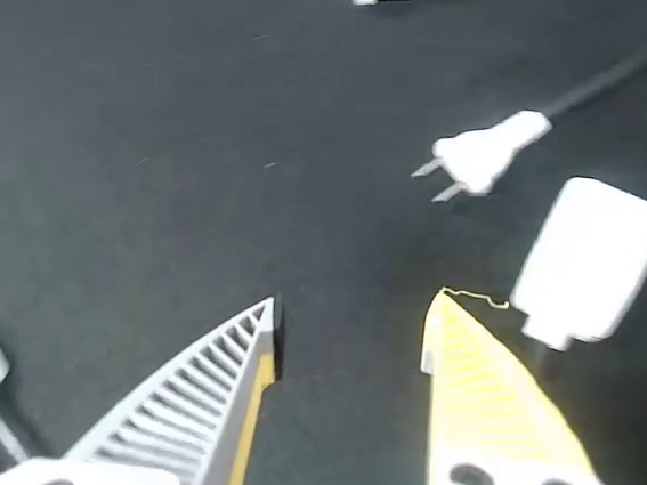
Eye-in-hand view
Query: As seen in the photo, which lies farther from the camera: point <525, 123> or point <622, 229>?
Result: point <525, 123>
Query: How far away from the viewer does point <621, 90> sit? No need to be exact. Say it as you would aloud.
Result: two hundred eleven millimetres
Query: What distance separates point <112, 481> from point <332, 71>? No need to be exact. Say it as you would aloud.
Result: two hundred eleven millimetres
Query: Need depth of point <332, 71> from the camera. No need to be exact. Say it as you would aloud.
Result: two hundred forty-six millimetres
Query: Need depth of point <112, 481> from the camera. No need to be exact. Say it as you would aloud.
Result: seventy-two millimetres
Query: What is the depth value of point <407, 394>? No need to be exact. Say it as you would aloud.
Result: one hundred ninety-seven millimetres
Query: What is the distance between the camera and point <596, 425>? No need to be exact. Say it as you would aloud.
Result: one hundred eighty millimetres
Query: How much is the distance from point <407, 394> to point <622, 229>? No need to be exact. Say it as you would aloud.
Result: ninety-four millimetres
